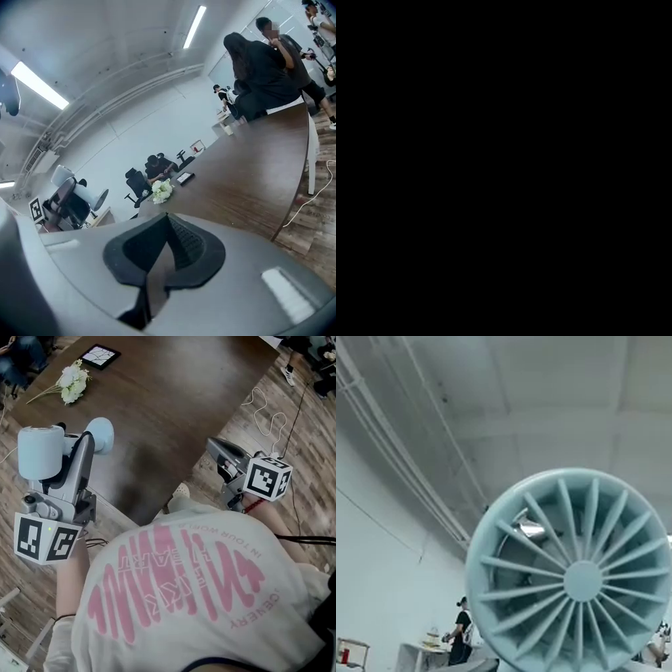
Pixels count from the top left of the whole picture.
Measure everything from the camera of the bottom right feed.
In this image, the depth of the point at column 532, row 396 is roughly 8.8 feet.
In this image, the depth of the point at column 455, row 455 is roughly 11.9 feet.
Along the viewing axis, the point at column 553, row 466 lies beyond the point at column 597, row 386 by 3.6 feet.
